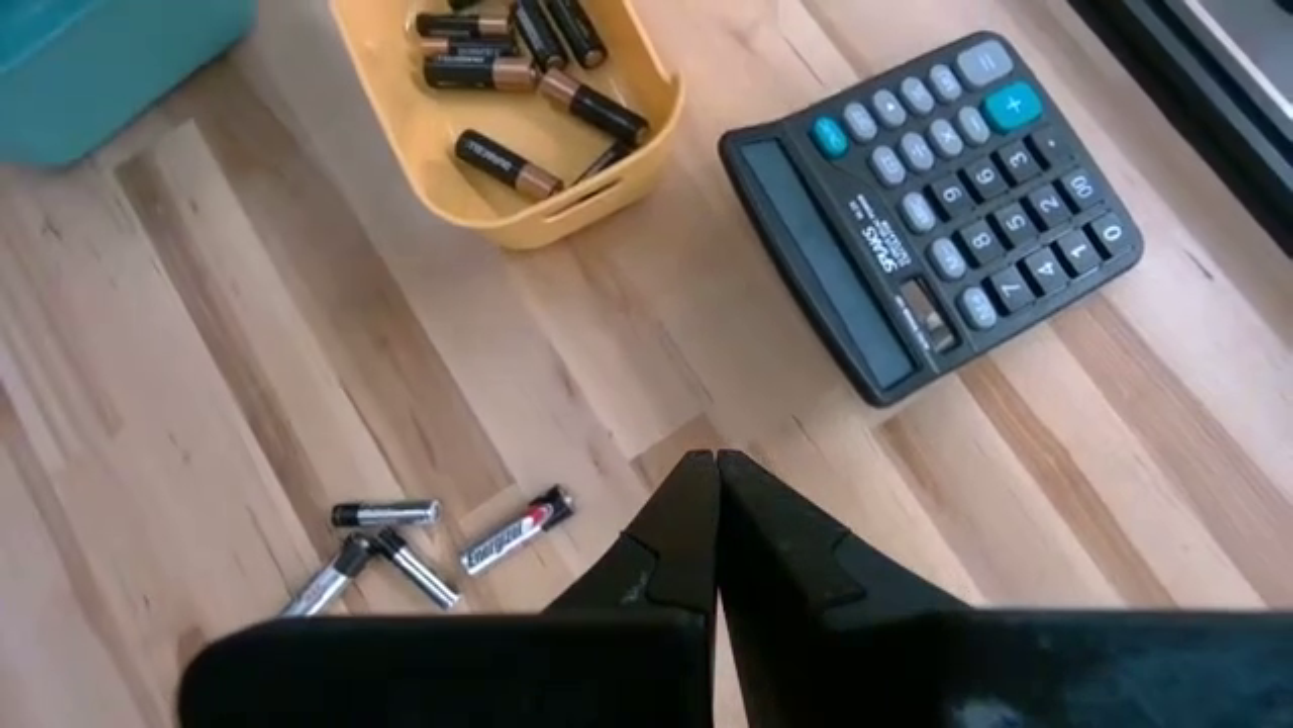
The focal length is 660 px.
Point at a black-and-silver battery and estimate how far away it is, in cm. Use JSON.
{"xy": [550, 508], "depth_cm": 26.5}
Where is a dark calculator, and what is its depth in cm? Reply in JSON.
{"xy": [940, 219], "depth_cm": 25.9}
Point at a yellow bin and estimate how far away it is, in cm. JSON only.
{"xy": [425, 118], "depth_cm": 29.5}
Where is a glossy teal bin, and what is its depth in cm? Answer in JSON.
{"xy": [95, 53], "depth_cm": 26.6}
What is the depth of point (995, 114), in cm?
26.6
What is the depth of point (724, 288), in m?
0.28
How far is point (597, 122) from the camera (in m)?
0.28
